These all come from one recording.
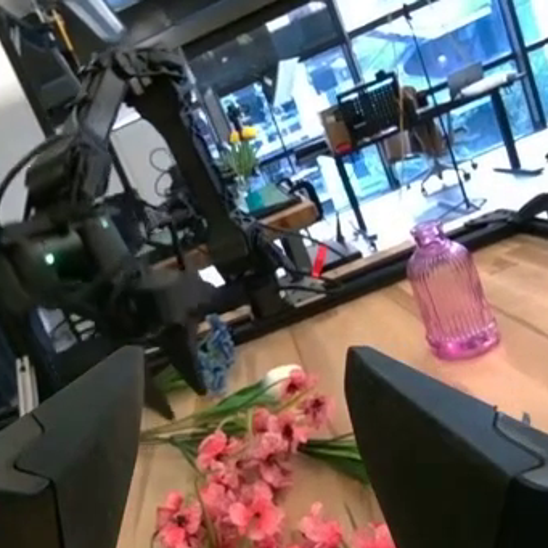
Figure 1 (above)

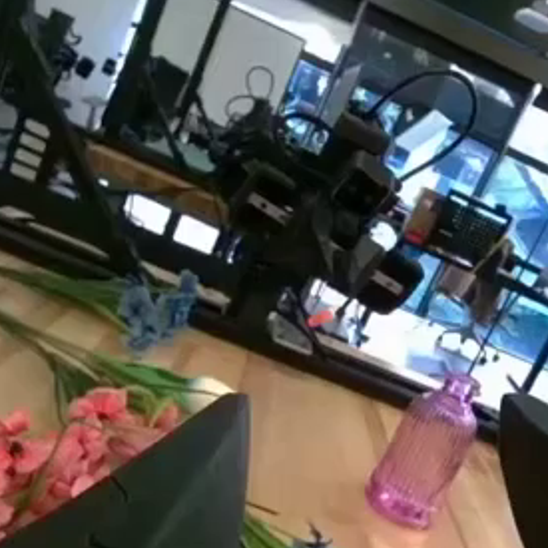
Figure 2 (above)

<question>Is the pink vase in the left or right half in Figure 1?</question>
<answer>right</answer>
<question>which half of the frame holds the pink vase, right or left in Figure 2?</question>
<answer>right</answer>
